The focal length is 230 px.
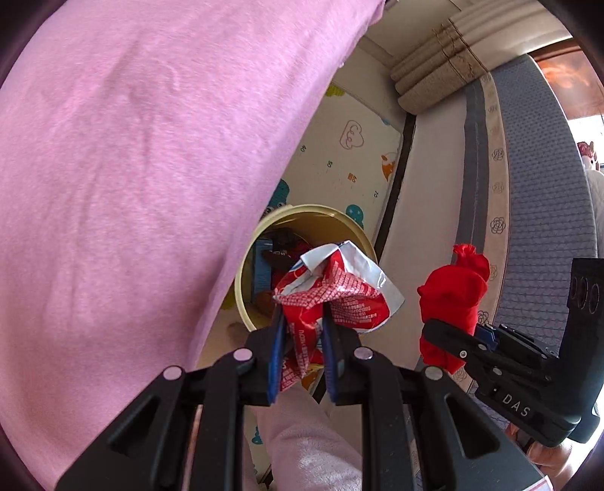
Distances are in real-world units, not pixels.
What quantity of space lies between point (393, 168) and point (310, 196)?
0.39 meters

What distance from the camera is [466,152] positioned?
0.46m

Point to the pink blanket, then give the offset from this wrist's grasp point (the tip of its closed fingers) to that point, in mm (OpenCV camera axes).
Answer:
(132, 189), offset (-96, -71, -29)

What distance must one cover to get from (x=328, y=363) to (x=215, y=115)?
150 mm

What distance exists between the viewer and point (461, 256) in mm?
130

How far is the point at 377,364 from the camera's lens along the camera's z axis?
0.07 m

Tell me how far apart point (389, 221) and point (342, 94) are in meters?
0.53

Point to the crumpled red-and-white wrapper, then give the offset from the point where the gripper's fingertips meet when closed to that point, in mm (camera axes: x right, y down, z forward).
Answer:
(332, 295), offset (14, -15, -23)

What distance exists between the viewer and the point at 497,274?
31.4 centimetres

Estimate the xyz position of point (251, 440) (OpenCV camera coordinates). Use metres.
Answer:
(-0.186, 0.674, 0.622)

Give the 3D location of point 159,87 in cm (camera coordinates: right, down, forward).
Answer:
(-9.2, -10.7, 9.8)

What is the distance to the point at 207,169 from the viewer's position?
0.13 metres

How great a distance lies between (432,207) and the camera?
0.59 meters

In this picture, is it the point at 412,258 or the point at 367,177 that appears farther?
the point at 367,177

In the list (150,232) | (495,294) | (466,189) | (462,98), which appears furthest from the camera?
(462,98)

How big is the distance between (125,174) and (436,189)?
0.72 meters

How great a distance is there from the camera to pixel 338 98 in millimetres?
732

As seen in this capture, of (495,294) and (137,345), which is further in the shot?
(495,294)

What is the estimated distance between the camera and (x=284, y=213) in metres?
0.39
